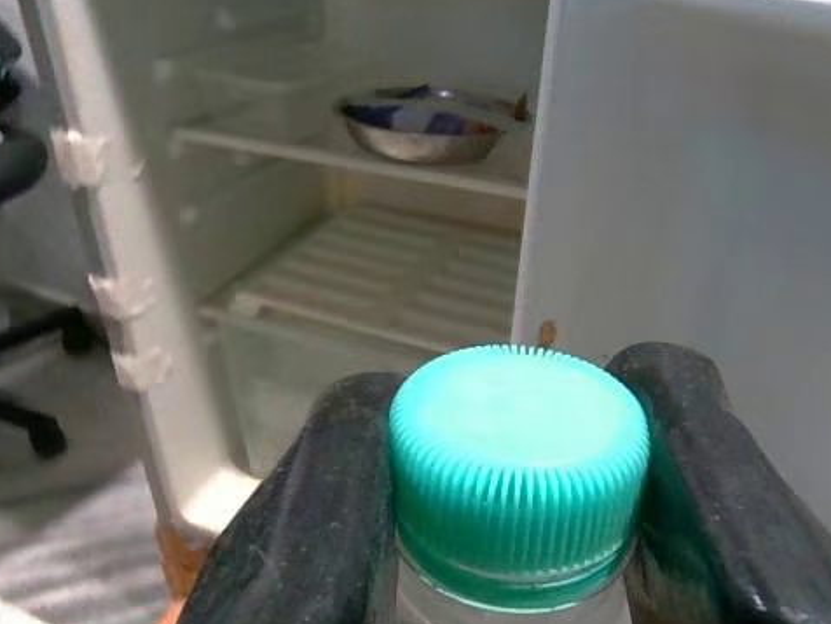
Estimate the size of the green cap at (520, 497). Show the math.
Actual size ≈ 3.1 cm
Edges: (520, 348), (520, 610)
Apparent size = 610 - 348 = 262 px
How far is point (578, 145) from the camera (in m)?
0.28
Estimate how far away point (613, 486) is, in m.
0.07
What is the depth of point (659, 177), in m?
0.29
